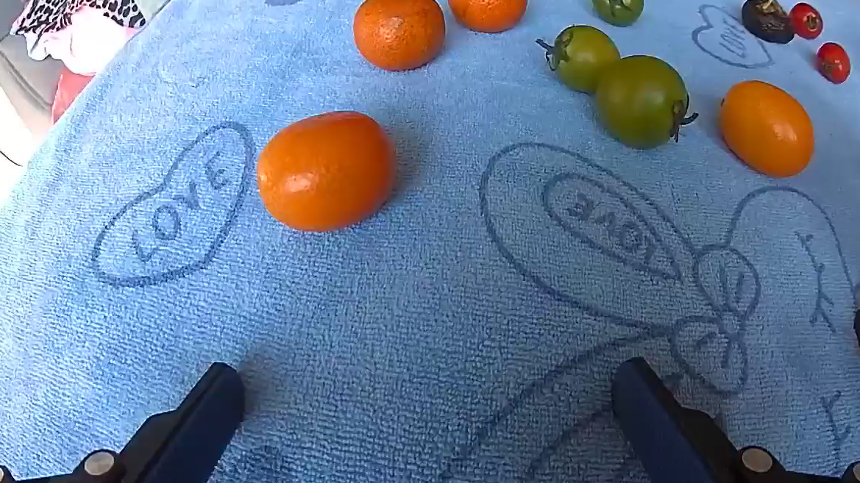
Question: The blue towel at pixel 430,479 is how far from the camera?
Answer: 9.4 centimeters

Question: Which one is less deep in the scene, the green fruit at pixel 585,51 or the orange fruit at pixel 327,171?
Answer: the orange fruit

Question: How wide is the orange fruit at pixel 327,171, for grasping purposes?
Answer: 4.0 centimeters

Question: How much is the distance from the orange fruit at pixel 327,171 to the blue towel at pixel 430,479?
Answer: 8.3 centimeters

